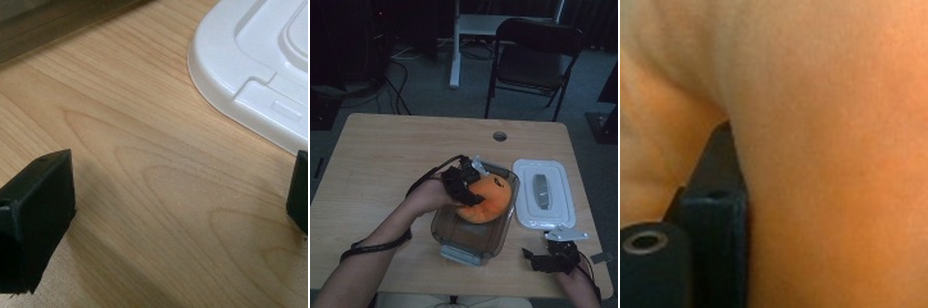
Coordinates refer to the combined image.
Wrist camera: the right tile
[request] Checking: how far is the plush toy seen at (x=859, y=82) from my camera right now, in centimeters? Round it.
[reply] Roughly 7 cm from the viewpoint.
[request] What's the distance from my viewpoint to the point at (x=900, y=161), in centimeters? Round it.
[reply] Close to 7 cm.
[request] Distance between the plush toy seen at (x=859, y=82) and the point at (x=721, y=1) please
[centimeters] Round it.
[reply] I'd say 3 cm.
